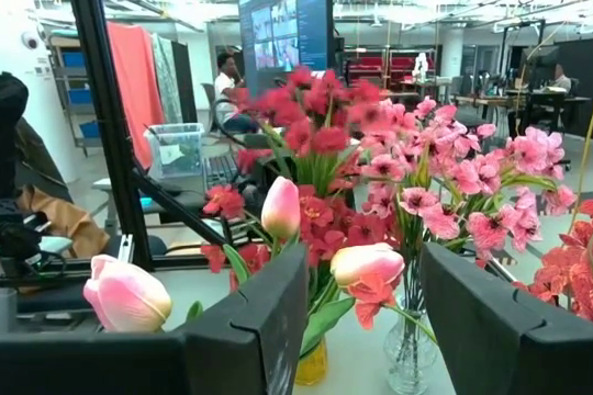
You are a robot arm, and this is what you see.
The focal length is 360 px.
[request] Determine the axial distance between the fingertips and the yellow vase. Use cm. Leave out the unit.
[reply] 28
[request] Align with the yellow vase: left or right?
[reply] left
